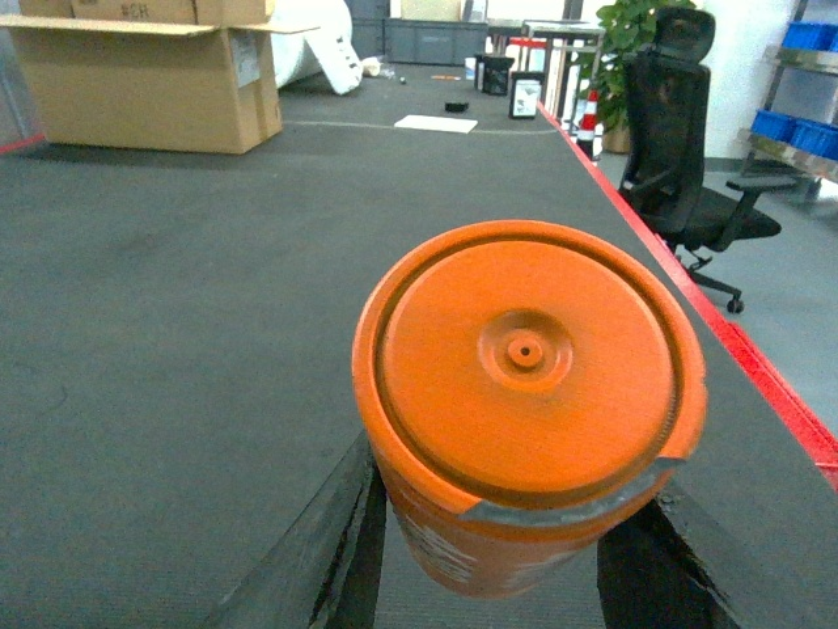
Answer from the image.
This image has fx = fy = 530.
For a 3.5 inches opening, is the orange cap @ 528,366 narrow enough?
yes

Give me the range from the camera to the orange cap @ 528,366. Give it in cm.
6.5

